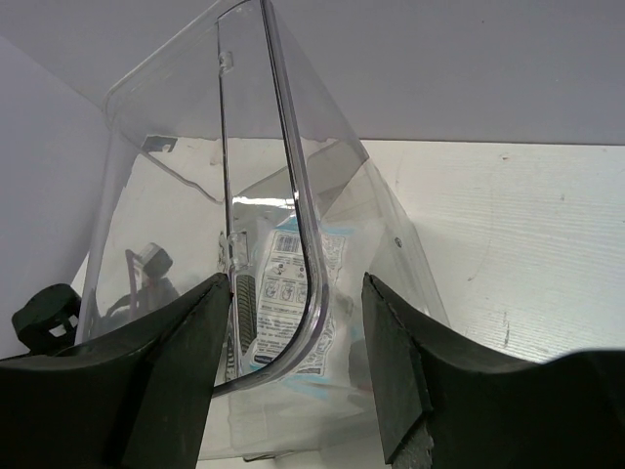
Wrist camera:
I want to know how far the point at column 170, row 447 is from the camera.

Depth: 8.8 centimeters.

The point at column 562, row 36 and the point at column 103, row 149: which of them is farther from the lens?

The point at column 103, row 149, by depth.

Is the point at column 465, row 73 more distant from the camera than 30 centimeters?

Yes.

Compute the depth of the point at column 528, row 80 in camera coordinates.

It's roughly 37.1 centimeters from the lens.

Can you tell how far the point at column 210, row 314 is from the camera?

12.0 centimeters.

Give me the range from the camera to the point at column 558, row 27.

The camera is 31.5 centimeters from the point at column 558, row 27.

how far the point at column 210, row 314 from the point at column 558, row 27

I'd say 36.6 centimeters.

